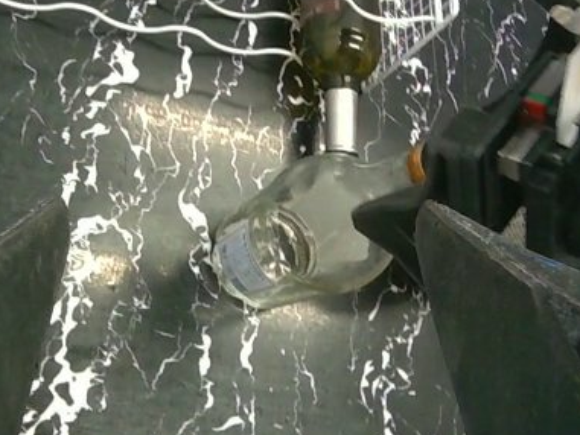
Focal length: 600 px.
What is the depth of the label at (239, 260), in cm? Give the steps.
True size: about 4.8 cm
Opposite edges: (227, 231), (253, 293)
Size in the image = sqrt((253 - 227)^2 + (293 - 231)^2) = 67 px
Depth = focal length * true size / size in the image = 600 * 4.8 / 67 = 43.0 cm
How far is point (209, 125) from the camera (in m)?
0.52
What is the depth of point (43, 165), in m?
0.46
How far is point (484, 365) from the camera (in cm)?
10.9
